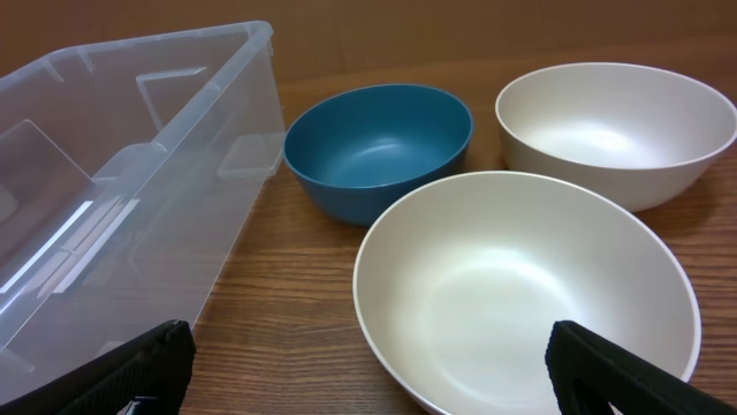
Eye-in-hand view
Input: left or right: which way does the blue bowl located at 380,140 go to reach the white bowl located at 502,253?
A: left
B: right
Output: B
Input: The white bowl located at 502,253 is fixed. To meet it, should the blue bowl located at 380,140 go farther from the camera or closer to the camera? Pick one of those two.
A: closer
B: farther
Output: A
